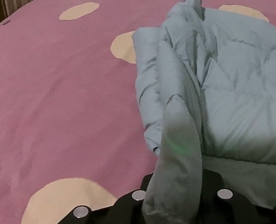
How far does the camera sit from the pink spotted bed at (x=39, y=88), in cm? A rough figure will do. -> 23
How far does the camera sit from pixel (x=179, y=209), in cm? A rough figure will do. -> 7
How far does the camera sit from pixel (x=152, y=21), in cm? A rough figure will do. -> 31
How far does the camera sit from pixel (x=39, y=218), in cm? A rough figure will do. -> 13
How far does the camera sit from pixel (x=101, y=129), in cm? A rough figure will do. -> 18
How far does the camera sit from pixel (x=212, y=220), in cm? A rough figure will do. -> 6
